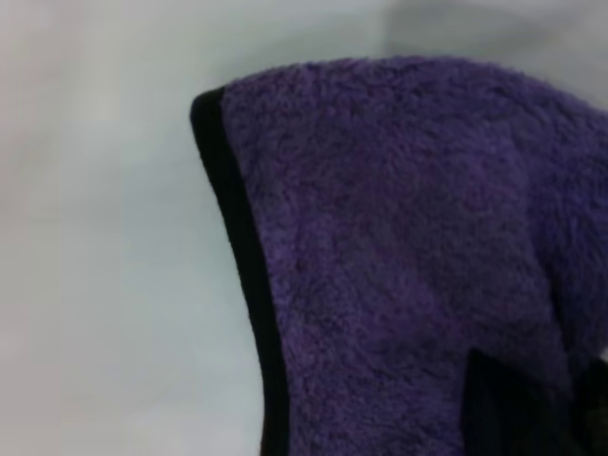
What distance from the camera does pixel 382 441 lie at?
128 millimetres

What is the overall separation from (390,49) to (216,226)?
5.4 cm

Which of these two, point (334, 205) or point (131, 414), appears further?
point (131, 414)

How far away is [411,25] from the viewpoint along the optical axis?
114 millimetres

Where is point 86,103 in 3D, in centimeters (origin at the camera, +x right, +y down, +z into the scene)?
(-4.7, -2.9, 13.0)

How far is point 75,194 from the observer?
13.5 centimetres

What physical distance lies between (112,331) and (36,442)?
41 mm

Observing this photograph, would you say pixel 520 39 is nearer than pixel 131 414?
Yes

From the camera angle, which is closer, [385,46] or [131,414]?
[385,46]

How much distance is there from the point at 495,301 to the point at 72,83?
0.335 ft

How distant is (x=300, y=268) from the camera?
12.4cm

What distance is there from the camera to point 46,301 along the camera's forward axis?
0.471ft

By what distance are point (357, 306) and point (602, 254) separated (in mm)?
48

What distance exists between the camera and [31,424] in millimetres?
154

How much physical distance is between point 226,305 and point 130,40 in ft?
0.204

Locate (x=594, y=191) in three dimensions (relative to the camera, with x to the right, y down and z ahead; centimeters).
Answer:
(5.6, -0.8, 11.0)

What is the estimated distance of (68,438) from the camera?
15.2cm

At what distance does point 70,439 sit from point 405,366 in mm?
90

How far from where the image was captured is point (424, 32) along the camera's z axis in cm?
11.4

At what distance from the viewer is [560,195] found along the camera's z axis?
112 mm

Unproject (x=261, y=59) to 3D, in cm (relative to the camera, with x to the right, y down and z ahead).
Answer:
(-0.8, -3.6, 12.0)
